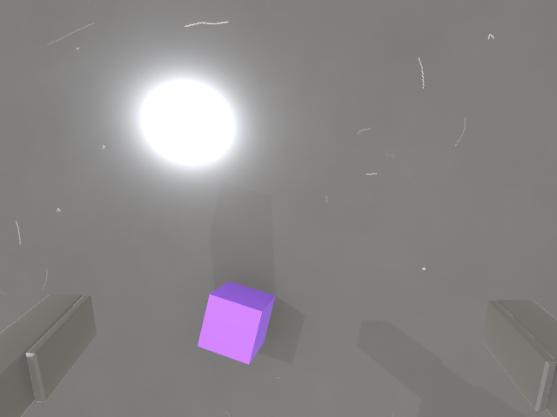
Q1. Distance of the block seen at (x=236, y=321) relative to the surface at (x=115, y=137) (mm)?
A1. 127

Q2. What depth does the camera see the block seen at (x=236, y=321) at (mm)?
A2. 193

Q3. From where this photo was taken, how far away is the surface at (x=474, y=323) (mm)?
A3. 195

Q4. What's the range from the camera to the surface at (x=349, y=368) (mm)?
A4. 210

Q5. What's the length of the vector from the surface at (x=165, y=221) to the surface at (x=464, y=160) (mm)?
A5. 160

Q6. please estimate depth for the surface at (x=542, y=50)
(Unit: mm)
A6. 181

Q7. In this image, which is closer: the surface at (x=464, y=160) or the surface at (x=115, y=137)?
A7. surface at (x=464, y=160)

